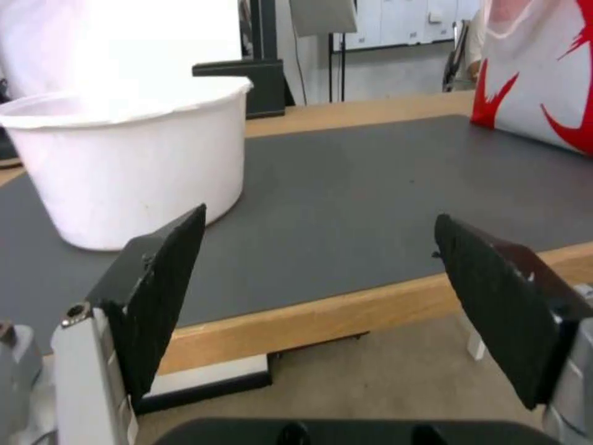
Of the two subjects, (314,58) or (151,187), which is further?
(314,58)

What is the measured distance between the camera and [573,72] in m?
0.365

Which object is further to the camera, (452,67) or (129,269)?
(452,67)

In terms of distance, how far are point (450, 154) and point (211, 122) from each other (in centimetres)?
33.9

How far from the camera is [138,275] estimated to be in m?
0.088

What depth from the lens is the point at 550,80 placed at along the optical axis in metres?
0.391

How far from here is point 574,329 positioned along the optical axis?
73 mm

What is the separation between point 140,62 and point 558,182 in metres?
0.835

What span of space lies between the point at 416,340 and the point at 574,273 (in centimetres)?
111.5

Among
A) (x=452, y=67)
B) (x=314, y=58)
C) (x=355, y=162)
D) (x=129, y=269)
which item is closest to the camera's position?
(x=129, y=269)

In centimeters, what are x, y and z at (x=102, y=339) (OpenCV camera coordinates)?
(-4.8, 2.1, 7.4)

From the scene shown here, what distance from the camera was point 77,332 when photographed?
7.2cm

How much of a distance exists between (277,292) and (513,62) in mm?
447

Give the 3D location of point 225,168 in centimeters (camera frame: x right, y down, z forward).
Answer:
(-7.3, -4.3, 30.7)

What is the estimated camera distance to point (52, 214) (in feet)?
0.921

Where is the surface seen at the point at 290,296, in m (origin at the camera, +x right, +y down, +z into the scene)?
(-0.004, 0.040, 0.224)

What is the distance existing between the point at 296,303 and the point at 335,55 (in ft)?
9.498

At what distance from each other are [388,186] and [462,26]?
87.72 inches

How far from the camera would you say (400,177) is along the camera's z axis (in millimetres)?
378

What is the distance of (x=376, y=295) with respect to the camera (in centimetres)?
22.2

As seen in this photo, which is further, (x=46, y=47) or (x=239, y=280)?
(x=46, y=47)

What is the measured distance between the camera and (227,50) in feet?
2.509

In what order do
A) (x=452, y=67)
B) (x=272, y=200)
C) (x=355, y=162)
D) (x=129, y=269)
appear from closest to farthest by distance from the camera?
1. (x=129, y=269)
2. (x=272, y=200)
3. (x=355, y=162)
4. (x=452, y=67)
